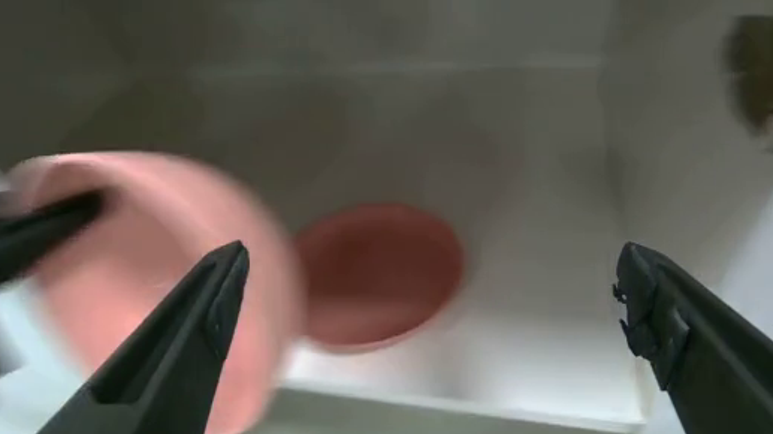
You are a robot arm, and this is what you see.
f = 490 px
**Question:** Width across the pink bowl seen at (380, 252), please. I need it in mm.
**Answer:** 131 mm

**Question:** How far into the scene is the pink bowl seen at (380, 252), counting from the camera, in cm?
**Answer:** 42.9 cm

